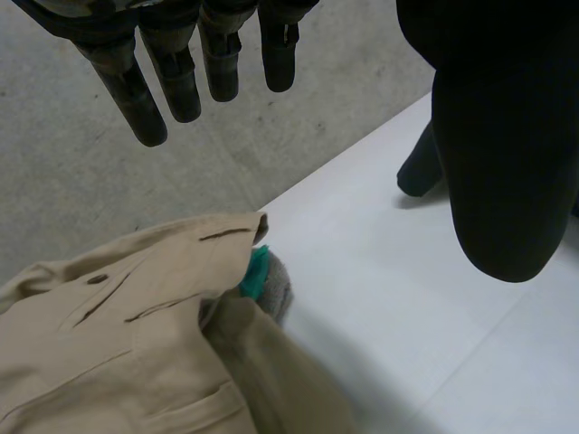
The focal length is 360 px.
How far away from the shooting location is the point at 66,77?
1.837 ft

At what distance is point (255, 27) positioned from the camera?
68.1 centimetres

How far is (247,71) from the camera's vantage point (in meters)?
0.69

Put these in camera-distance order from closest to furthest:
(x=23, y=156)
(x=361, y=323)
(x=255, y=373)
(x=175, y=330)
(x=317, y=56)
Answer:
(x=175, y=330) < (x=255, y=373) < (x=361, y=323) < (x=23, y=156) < (x=317, y=56)

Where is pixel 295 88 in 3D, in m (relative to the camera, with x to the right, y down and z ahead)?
(0.010, -0.272, 0.731)

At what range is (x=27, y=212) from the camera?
1.836 ft

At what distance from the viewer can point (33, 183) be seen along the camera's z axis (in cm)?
55.8

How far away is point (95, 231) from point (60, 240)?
54 mm

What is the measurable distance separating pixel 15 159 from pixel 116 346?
517 mm

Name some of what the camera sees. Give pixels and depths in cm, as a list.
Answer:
- teal cloth (255, 270): 34.9 cm
- beige garment (108, 344): 18.7 cm

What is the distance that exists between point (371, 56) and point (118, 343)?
0.80m

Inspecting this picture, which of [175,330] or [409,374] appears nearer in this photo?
[175,330]

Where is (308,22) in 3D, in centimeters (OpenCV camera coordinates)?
(3.8, -40.8, 72.7)

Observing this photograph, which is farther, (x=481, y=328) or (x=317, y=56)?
(x=317, y=56)

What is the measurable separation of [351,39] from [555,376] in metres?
0.76

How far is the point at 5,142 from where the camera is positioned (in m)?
0.54

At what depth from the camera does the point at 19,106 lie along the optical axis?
1.768 feet

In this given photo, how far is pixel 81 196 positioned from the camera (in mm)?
589
